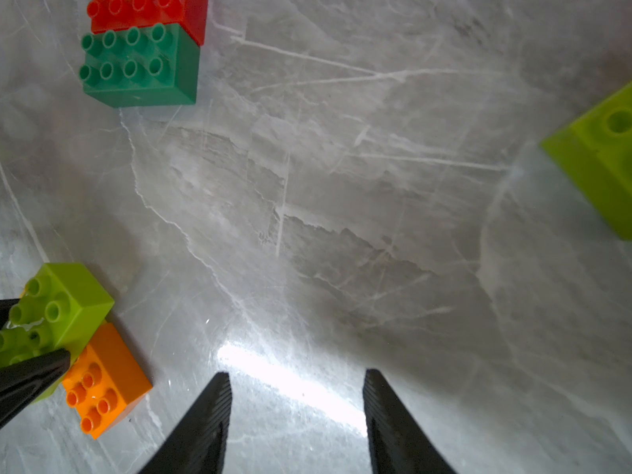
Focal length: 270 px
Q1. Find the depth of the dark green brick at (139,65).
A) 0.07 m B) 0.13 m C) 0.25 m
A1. B

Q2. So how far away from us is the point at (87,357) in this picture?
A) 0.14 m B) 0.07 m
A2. A

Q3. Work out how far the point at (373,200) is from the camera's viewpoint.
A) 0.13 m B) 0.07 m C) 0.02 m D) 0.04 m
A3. A

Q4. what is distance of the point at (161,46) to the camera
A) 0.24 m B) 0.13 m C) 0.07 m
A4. B

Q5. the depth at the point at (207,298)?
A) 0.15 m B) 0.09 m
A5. A

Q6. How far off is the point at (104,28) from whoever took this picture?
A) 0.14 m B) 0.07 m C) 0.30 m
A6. A

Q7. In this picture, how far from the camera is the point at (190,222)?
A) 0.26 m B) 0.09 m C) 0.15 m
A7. C

